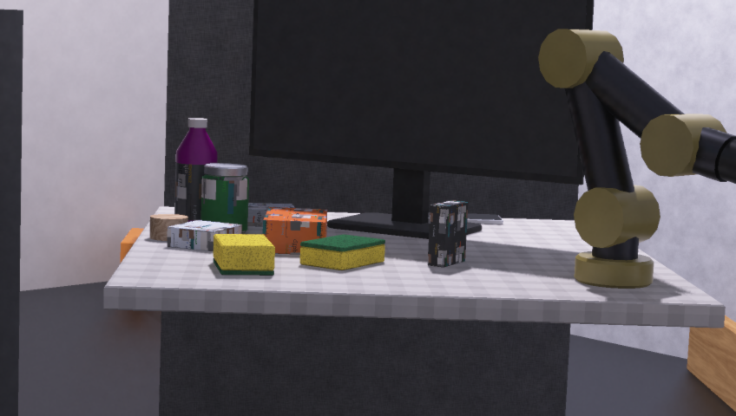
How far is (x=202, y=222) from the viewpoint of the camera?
7.396 feet

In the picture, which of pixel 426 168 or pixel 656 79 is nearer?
pixel 426 168

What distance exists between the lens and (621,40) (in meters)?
5.09

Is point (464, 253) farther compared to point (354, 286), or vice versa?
point (464, 253)

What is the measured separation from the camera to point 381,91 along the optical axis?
248.5cm

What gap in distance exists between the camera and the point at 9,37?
2489 millimetres

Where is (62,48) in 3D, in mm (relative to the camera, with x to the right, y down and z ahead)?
(-1146, -602, 5707)

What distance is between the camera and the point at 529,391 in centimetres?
298.0

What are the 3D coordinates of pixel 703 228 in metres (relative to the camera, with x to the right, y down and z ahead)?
(1.086, 0.066, 4.917)

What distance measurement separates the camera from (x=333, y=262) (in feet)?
6.74

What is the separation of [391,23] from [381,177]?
50.7cm

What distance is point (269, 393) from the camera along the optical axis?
295.4 centimetres

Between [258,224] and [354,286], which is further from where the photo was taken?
[258,224]

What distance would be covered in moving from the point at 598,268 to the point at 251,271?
45.6cm

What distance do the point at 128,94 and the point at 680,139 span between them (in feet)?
13.95

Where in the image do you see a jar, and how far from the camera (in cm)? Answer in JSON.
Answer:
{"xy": [225, 194], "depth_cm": 232.1}

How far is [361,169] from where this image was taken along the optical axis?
2.91m

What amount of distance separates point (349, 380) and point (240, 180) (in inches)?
29.62
